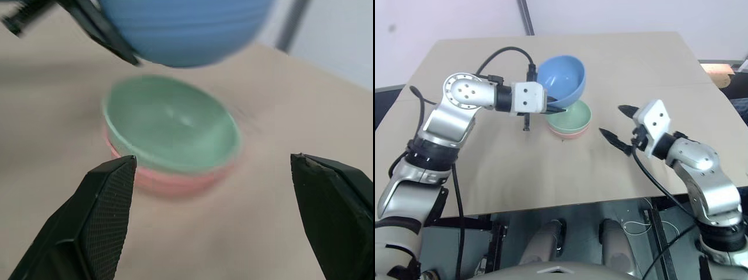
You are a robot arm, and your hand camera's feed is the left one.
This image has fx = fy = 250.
Operator: How far from the camera would you say the green bowl at pixel 171,123 is? Answer in a sentence.
Robot: The green bowl at pixel 171,123 appears at a camera distance of 305 mm.
Operator: Would the spot at 337,164 be more than 30 mm from the camera in this shot?
Robot: yes
Operator: Looking at this photo, would you say the spot at 164,106 is nearer to the camera than the pink bowl at pixel 174,180?
Robot: no
